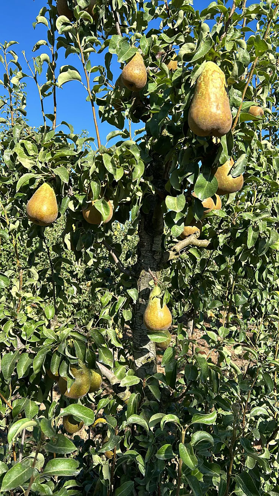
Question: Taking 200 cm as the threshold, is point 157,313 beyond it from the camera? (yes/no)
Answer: No

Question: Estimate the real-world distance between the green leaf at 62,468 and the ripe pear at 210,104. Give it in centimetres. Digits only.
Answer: 70.7

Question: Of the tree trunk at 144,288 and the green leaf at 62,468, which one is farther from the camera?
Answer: tree trunk

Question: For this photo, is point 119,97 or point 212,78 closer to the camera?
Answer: point 212,78

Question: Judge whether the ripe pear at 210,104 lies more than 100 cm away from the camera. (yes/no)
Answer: No

